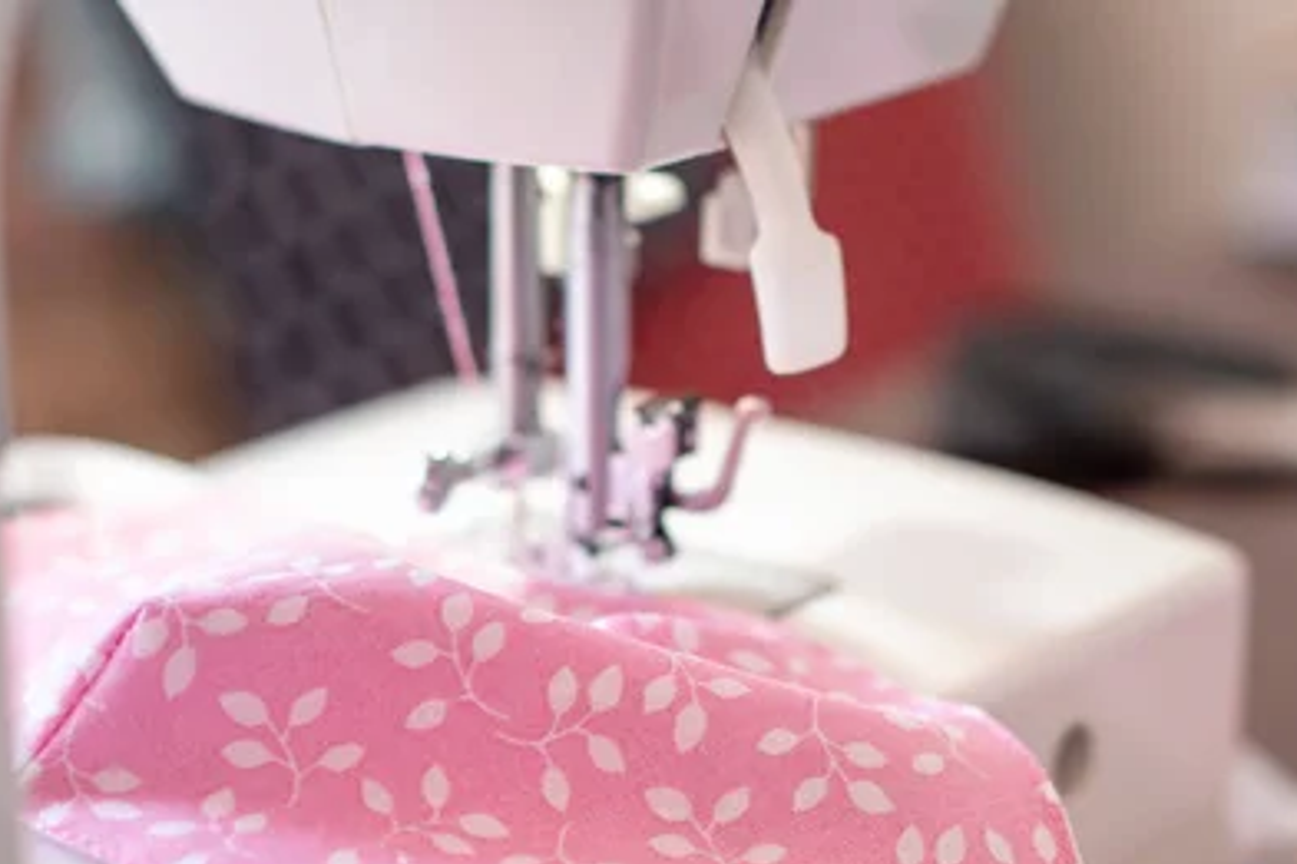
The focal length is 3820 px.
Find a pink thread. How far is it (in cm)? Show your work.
Position in the image: (441, 266)
Endpoints: (411, 153), (471, 379)
Span in pixels = sqrt((471 - 411)^2 + (379 - 153)^2) = 234 px
True span: about 3.6 cm
Distance from the camera = focal length * true span / span in pixels = 3820 * 3.6 / 234 = 58.8 cm
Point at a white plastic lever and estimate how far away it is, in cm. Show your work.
Position in the image: (785, 236)
Endpoints: (749, 61), (815, 365)
Span in pixels = sqrt((815 - 749)^2 + (365 - 61)^2) = 311 px
True span: about 4.2 cm
Distance from the camera = focal length * true span / span in pixels = 3820 * 4.2 / 311 = 51.6 cm
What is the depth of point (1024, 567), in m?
0.603
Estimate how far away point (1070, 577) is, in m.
0.600
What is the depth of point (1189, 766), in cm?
61.3
